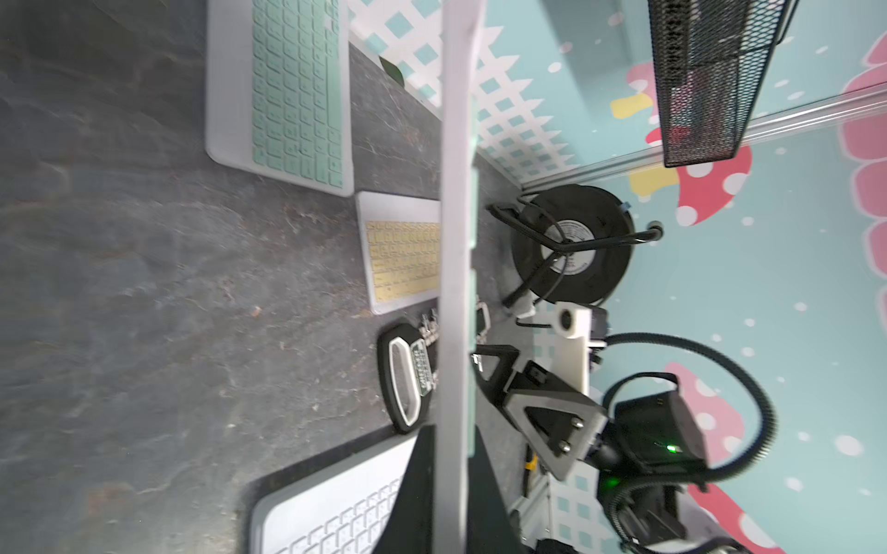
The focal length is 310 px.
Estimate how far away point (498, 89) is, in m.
0.567
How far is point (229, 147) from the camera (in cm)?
27.7
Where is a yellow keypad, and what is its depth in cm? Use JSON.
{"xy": [404, 245], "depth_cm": 45.7}
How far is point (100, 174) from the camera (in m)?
0.213
